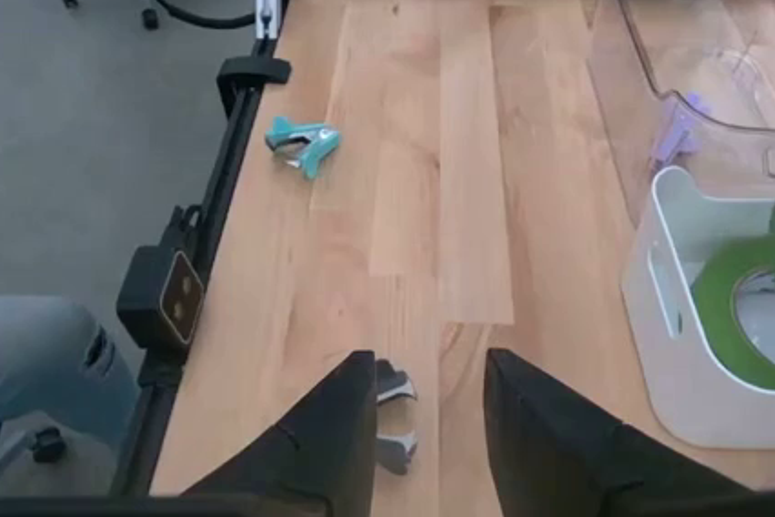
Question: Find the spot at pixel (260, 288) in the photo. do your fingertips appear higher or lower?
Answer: Lower.

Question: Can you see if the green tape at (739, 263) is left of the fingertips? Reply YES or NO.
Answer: NO.

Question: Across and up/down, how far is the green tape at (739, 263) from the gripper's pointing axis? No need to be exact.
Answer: 21 cm right, 6 cm down.

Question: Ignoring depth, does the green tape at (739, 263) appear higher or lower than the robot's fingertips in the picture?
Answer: Higher.

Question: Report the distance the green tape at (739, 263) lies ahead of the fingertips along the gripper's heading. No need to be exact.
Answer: About 24 cm.

